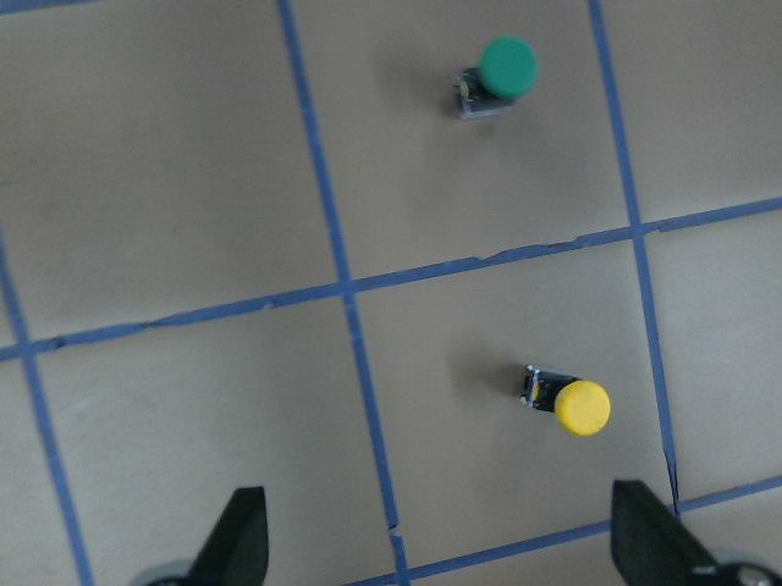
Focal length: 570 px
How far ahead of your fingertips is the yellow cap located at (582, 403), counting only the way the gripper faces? ~8.3 inches
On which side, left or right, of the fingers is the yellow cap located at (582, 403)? right
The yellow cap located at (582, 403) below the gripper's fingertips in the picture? no
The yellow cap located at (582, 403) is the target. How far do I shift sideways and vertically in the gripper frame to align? right by 4.4 inches, down by 1.5 inches
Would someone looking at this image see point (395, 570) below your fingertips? yes
